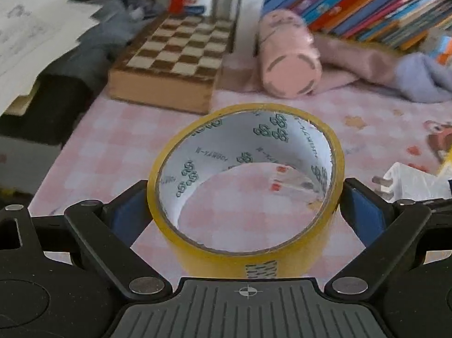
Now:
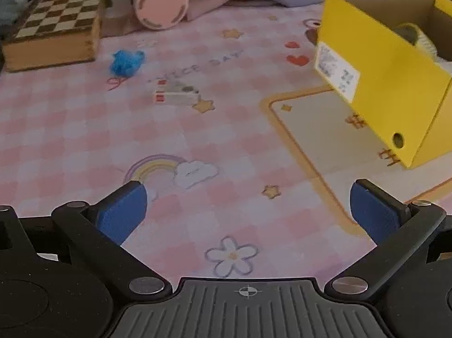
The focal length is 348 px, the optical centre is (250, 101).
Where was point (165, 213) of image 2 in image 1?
hidden
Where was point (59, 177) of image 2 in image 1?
[148, 250]
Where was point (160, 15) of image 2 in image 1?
[287, 83]
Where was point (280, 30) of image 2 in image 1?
[403, 129]
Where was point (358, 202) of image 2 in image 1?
on the gripper
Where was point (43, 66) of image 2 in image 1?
[150, 104]
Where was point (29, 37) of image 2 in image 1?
[143, 70]
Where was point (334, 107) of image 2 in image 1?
hidden
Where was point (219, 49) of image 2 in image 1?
[342, 139]
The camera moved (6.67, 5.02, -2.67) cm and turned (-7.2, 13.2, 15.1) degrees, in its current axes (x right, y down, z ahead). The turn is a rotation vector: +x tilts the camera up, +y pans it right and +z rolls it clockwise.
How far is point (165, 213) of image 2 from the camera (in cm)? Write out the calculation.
Match in image 1: hidden, so can't triangulate
Depth by eye ≈ 28.2 cm
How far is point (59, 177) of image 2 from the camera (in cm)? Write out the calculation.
Match in image 1: (148, 250)
Lens distortion: too large to triangulate
Depth by eye ≈ 29.7 cm
